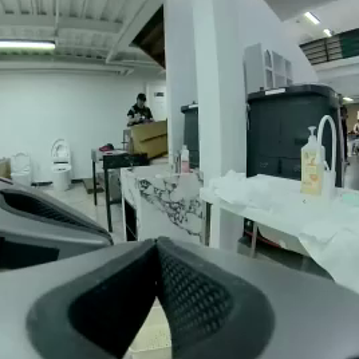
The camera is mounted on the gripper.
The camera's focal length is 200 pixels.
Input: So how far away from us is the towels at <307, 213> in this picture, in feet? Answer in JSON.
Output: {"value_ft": 2.3}
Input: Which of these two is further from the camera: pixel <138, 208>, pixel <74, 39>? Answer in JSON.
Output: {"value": "pixel <74, 39>"}
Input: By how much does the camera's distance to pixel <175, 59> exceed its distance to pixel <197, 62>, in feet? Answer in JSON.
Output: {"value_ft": 2.1}
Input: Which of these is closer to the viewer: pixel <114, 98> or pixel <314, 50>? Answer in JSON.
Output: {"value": "pixel <114, 98>"}
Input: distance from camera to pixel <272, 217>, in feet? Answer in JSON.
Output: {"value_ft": 2.2}
